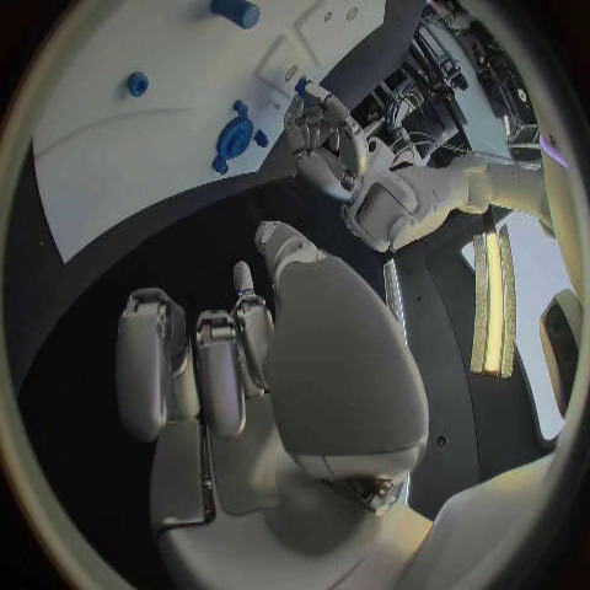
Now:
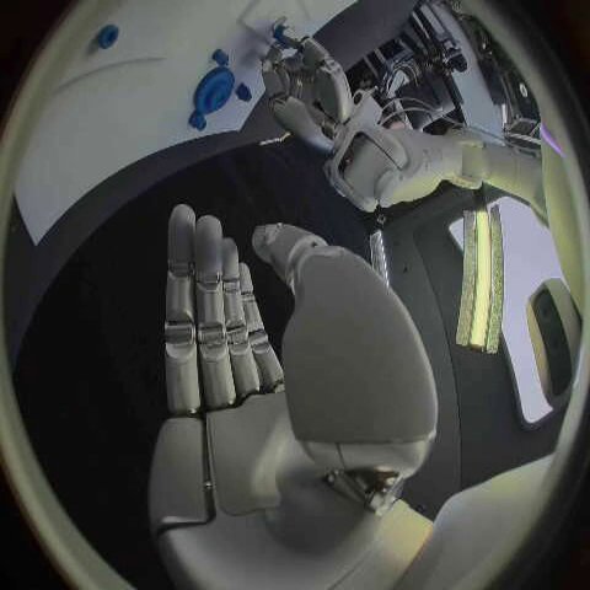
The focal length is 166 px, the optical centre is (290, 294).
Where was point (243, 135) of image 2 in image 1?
[261, 175]
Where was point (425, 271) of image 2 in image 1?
[439, 297]
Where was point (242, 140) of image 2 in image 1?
[260, 180]
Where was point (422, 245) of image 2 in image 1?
[435, 271]
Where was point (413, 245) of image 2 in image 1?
[426, 272]
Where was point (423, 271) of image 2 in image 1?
[437, 297]
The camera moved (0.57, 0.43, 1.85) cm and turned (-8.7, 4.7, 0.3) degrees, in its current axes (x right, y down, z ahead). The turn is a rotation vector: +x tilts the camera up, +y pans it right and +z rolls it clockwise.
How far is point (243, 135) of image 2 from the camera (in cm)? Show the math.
Match in image 1: (261, 175)
Lens distortion: too large to triangulate
Depth by eye ~ 35.6 cm
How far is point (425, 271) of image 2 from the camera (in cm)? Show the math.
Match in image 1: (439, 297)
Lens distortion: too large to triangulate
Depth by eye ~ 151.9 cm
